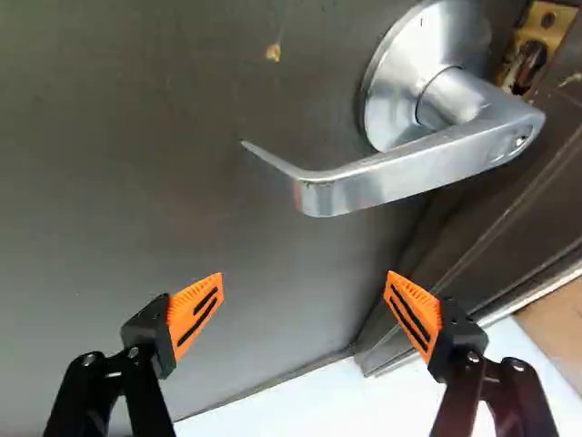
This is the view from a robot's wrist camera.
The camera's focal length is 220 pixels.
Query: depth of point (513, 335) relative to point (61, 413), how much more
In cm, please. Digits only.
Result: 76.5
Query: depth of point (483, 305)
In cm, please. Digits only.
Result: 22.3
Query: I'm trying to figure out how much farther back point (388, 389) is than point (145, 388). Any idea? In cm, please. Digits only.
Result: 70.1
